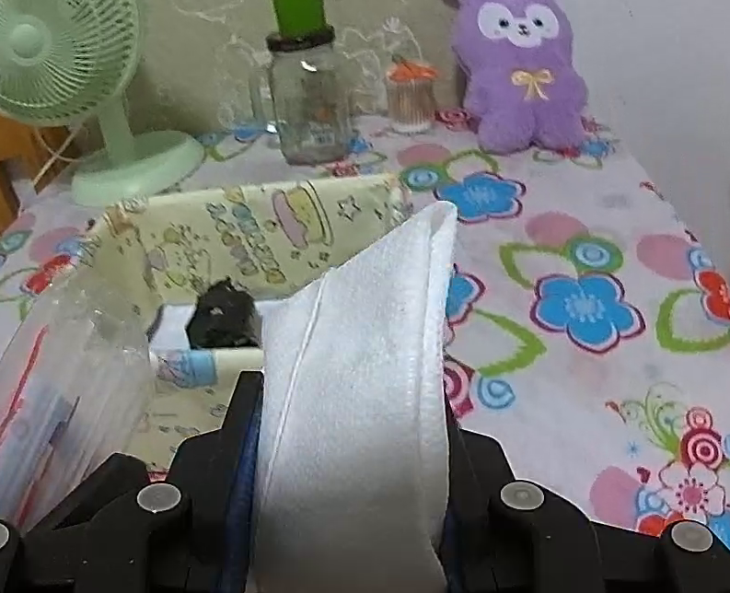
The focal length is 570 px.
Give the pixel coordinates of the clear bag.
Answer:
[40,417]

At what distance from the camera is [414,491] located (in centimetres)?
7.8

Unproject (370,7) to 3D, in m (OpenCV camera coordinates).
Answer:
(0.009, -0.344, 0.617)

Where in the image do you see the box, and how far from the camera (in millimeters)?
[251,224], 357 millimeters

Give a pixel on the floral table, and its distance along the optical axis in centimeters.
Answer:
[666, 353], 32.8 centimeters

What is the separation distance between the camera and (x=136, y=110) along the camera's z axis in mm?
698

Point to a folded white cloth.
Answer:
[371, 399]

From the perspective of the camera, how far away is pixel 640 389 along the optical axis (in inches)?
12.16

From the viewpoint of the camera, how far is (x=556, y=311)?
0.373m

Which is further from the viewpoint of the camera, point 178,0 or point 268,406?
point 178,0

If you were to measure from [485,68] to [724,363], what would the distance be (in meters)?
0.386

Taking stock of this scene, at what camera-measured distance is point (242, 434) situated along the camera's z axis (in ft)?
0.316

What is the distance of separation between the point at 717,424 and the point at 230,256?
1.064 ft

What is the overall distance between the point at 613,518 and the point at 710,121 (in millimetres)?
678

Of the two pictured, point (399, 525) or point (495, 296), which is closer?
point (399, 525)

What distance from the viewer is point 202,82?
67.5 centimetres

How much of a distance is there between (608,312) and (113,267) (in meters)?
0.331

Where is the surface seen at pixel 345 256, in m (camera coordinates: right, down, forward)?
(-0.012, -0.026, 0.367)

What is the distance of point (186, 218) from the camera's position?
355 millimetres

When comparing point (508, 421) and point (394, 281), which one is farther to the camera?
point (508, 421)

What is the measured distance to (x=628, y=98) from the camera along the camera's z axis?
67.4 centimetres
